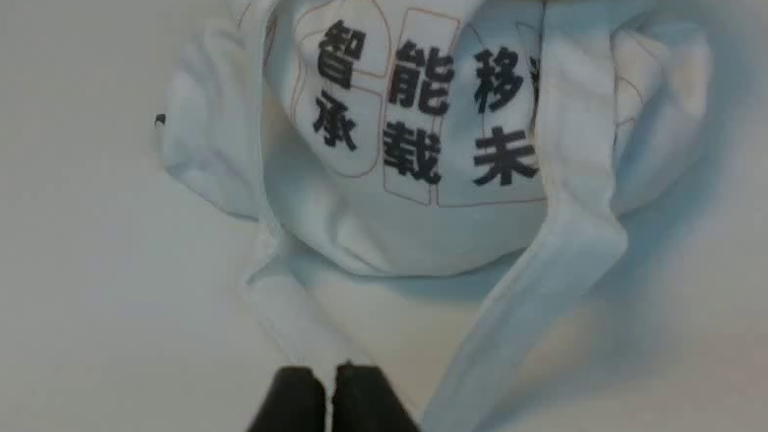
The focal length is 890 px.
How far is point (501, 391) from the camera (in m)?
0.267
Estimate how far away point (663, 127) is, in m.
0.292
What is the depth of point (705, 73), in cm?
31.4
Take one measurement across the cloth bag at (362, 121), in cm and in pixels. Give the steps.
Physical span ≈ 19.2 cm
Opposite edges: (168, 97), (687, 163)
Span in pixels = √((687 − 168)² + (163 − 97)²) = 523 px
